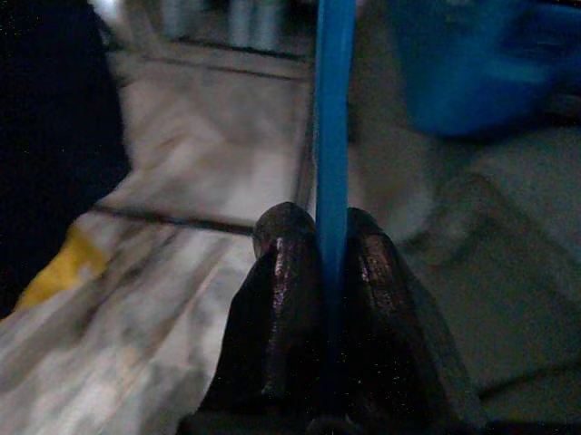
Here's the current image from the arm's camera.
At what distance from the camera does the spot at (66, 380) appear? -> about 639 millimetres
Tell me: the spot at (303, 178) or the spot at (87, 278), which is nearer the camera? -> the spot at (87, 278)
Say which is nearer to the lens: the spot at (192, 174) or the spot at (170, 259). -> the spot at (170, 259)
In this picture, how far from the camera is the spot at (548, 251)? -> about 327 millimetres
